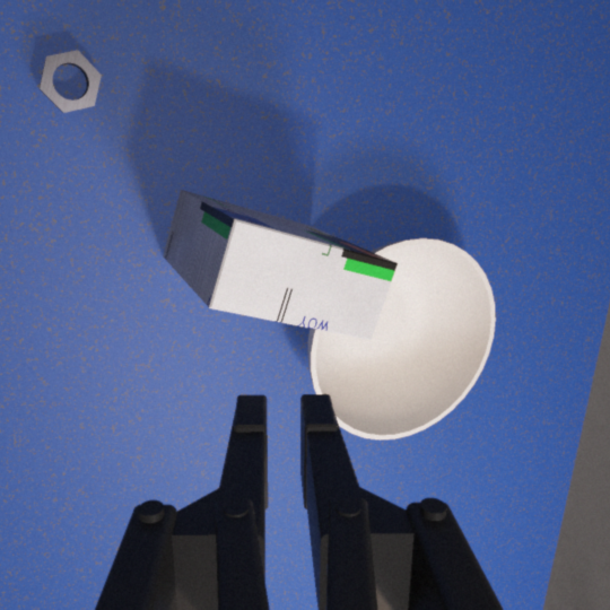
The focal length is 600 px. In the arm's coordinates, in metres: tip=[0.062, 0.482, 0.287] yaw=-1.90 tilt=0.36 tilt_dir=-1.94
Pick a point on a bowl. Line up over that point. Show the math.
Bowl: at (410, 345)
Where the gripper would land: (144, 256)
Offset right in the image: about 0.178 m
Offset up in the image: about -0.081 m
Image right, in the arm's axes = (cos(yaw), sin(yaw)) = (cos(-1.90), sin(-1.90)) = (-0.323, -0.946)
Image up, in the arm's axes = (-sin(yaw), cos(yaw)) = (0.946, -0.323)
Move = offset right * image right + offset up * image up = 0.178 * (-0.323, -0.946) + (-0.081) * (0.946, -0.323) = (-0.134, -0.142) m
Target = tip + move = (0.062, 0.482) + (-0.134, -0.142) = (-0.072, 0.340) m
Length of the move = sqrt((-0.134)^2 + (-0.142)^2) = 0.195 m
Lined up to begin with (within 0.02 m)? 0.195 >= 0.02, so no
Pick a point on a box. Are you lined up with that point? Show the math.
Box: at (276, 268)
Where the gripper would land: (144, 256)
Offset right in the image: about 0.041 m
Offset up in the image: about 0.013 m, after correcting for the viewing angle (in raw pixels, the point is below the landing spot)
Image right, in the arm's axes = (cos(yaw), sin(yaw)) = (cos(-1.90), sin(-1.90)) = (-0.323, -0.946)
Image up, in the arm's axes = (-sin(yaw), cos(yaw)) = (0.946, -0.323)
Move = offset right * image right + offset up * image up = 0.041 * (-0.323, -0.946) + 0.013 * (0.946, -0.323) = (-0.001, -0.043) m
Target = tip + move = (0.062, 0.482) + (-0.001, -0.043) = (0.061, 0.439) m
Length of the move = sqrt((-0.001)^2 + (-0.043)^2) = 0.043 m
Lined up (within 0.02 m)? 0.043 >= 0.02, so no
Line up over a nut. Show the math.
Nut: at (85, 69)
Where the gripper would land: (144, 256)
Offset right in the image: about -0.023 m
Offset up in the image: about 0.098 m
Image right, in the arm's axes = (cos(yaw), sin(yaw)) = (cos(-1.90), sin(-1.90)) = (-0.323, -0.946)
Image up, in the arm's axes = (-sin(yaw), cos(yaw)) = (0.946, -0.323)
Move = offset right * image right + offset up * image up = -0.023 * (-0.323, -0.946) + 0.098 * (0.946, -0.323) = (0.100, -0.010) m
Target = tip + move = (0.062, 0.482) + (0.100, -0.010) = (0.162, 0.472) m
Length of the move = sqrt(0.100^2 + (-0.010)^2) = 0.100 m
Lined up to begin with (within 0.02 m)? 0.100 >= 0.02, so no
